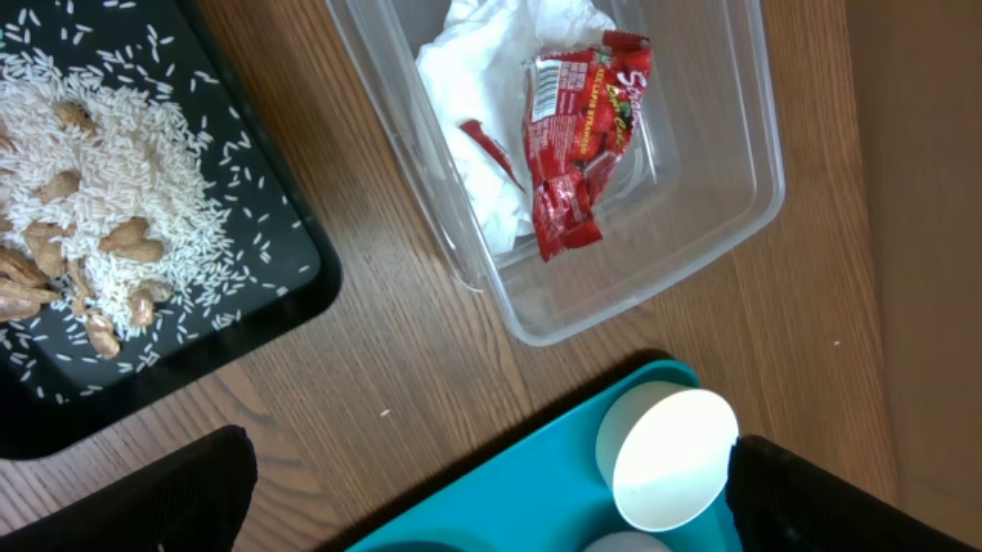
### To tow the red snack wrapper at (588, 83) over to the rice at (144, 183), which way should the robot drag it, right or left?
left

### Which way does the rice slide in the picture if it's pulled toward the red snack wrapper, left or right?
right

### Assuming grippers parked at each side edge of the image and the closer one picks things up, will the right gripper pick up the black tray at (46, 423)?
no

